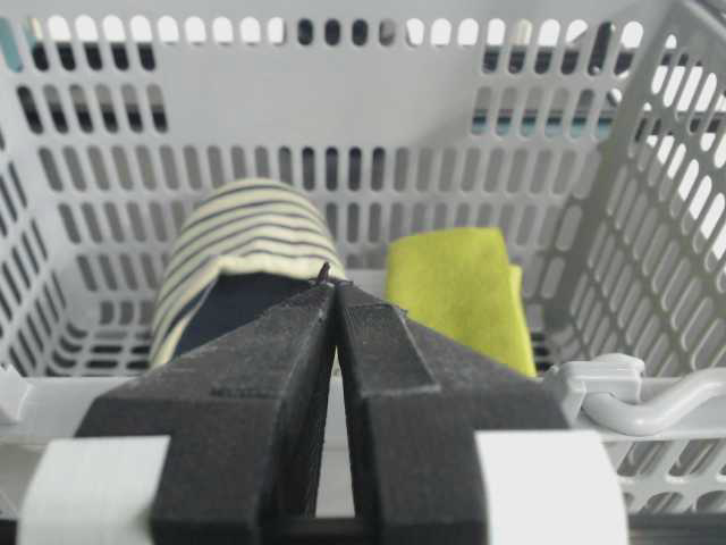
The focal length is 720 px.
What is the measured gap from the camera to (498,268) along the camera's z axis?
0.417 metres

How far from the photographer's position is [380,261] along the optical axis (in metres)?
0.523
